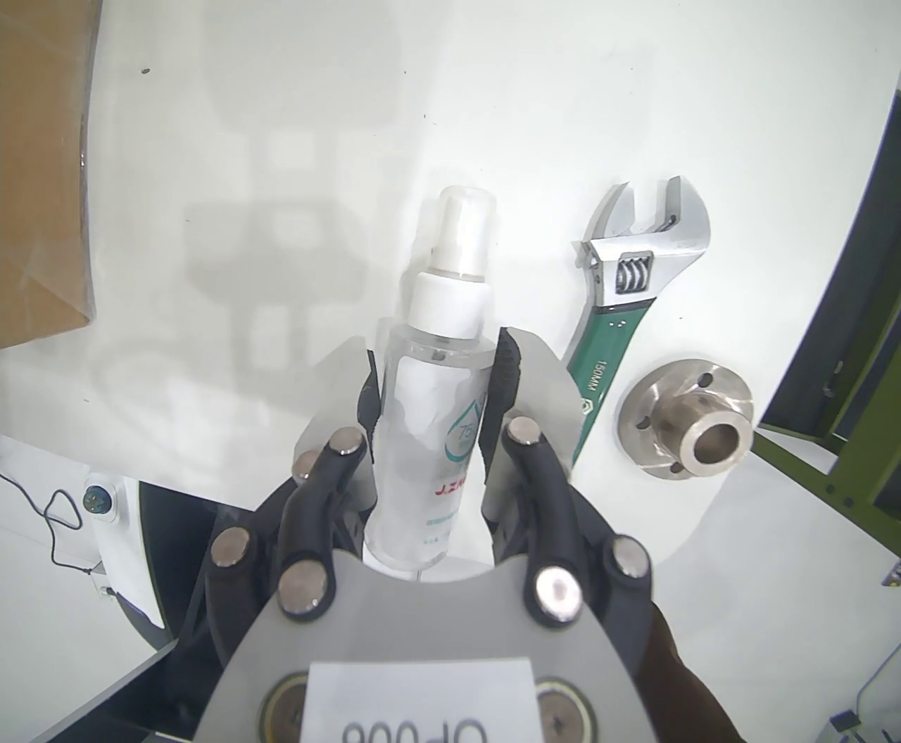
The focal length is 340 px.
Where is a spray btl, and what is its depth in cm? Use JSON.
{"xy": [429, 421], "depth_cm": 11.0}
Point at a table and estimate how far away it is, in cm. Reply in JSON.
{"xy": [282, 141], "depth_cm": 12.6}
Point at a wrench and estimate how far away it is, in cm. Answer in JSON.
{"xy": [621, 311], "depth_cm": 13.1}
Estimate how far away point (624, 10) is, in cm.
11.1
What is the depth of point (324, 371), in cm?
15.1
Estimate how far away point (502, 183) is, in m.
0.13
